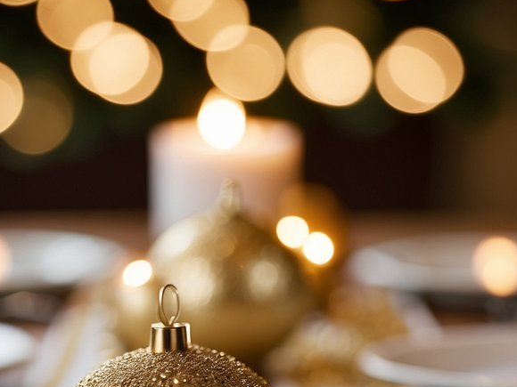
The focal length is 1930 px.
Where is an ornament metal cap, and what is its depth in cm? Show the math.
Location: (169, 326)
Endpoints: (168, 284), (170, 350)
Size in the image = √((170 − 168)² + (350 − 284)²) = 66 px
Actual size ≈ 2.4 cm
Distance from the camera = focal length × actual size / size in the image = 1930 × 2.4 / 66 = 70.2 cm
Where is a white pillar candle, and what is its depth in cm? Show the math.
Location: (220, 162)
Endpoints: (150, 178), (304, 144)
Size in the image = √((304 − 150)² + (178 − 144)²) = 158 px
Actual size ≈ 9.0 cm
Distance from the camera = focal length × actual size / size in the image = 1930 × 9.0 / 158 = 109.9 cm
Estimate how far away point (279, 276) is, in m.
0.945
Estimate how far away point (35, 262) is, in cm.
125.4
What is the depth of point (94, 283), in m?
1.199
